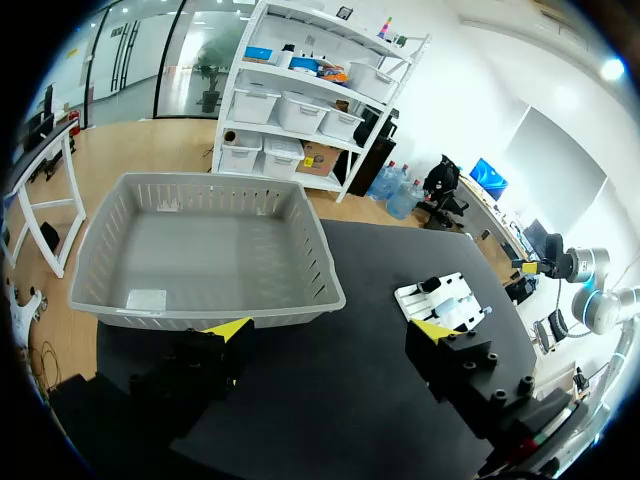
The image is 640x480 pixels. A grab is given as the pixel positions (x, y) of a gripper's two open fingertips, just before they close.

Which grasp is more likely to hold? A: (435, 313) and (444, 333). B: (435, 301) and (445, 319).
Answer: B

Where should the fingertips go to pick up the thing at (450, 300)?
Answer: [[435, 301], [445, 320]]

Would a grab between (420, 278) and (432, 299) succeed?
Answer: Yes

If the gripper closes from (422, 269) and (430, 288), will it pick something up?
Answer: No

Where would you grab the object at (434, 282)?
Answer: [[417, 281], [427, 299]]

